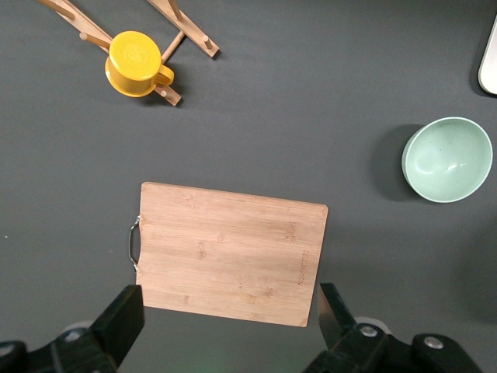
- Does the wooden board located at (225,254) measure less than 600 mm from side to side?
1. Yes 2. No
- 1. Yes
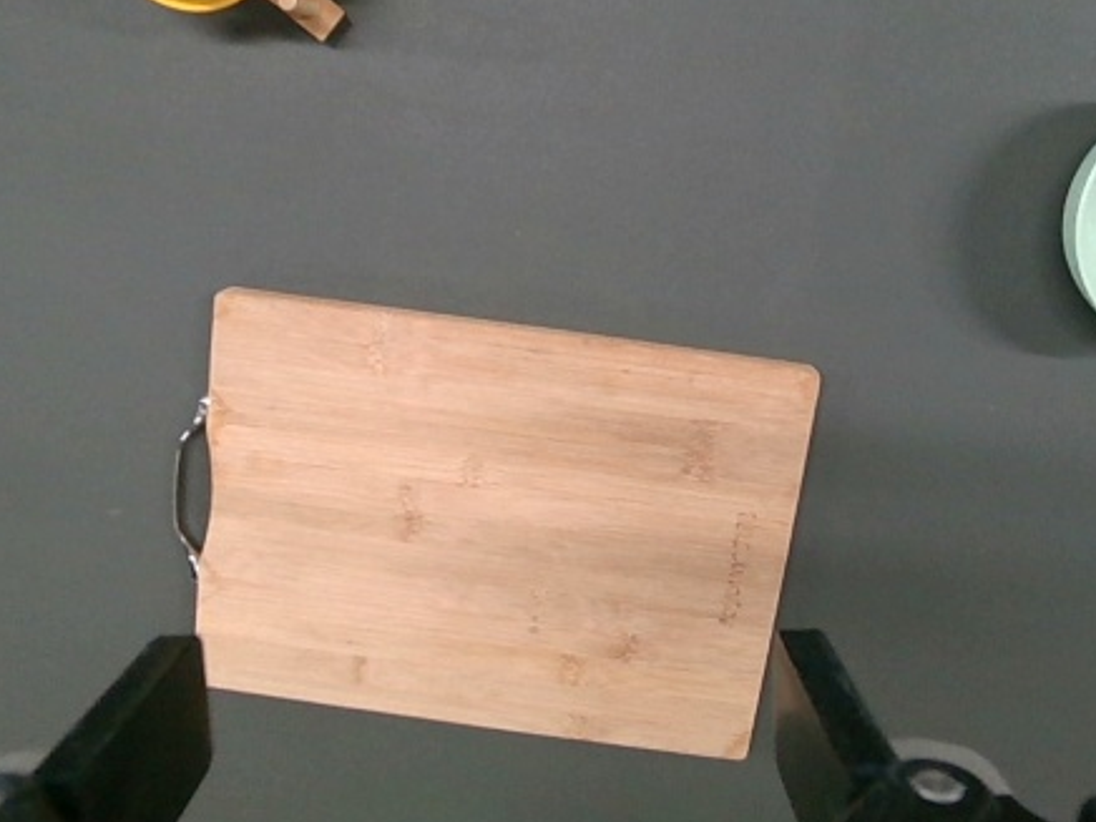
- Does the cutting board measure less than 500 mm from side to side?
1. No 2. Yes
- 2. Yes
